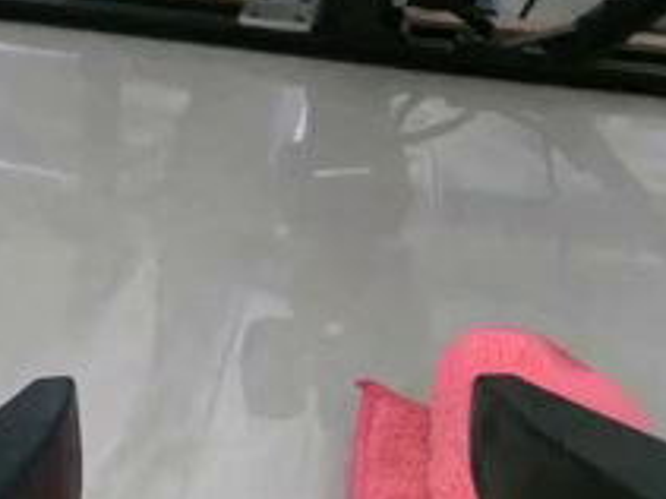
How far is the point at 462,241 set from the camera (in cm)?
48.9

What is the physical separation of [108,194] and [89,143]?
0.198 ft

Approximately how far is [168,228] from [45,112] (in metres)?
0.15

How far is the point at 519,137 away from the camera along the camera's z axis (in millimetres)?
606

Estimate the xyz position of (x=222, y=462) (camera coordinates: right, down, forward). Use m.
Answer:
(-0.037, 0.069, 0.331)

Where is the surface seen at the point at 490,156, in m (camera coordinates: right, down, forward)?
(0.083, -0.051, 0.578)

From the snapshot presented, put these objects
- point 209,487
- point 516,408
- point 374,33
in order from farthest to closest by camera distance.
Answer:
point 374,33 → point 209,487 → point 516,408

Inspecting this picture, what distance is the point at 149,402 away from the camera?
1.161 ft

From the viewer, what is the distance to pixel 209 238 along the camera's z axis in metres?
0.46

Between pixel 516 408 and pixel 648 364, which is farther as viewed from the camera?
pixel 648 364

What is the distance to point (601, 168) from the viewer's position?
0.58 m

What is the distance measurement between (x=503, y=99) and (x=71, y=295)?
344mm

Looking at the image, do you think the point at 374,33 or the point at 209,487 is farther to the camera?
the point at 374,33

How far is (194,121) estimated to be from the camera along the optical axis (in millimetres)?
571

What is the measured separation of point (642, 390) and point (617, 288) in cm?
7.3

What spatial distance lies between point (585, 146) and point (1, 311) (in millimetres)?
357

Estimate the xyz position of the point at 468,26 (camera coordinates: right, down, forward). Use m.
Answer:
(0.089, -0.152, 0.720)

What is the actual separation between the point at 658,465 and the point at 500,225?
42.5 centimetres

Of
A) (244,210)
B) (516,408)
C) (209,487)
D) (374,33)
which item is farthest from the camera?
(374,33)

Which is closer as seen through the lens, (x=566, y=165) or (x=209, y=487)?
(x=209, y=487)

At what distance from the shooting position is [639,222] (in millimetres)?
528

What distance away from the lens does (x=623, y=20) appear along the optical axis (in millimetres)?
682

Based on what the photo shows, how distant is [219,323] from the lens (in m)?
0.40
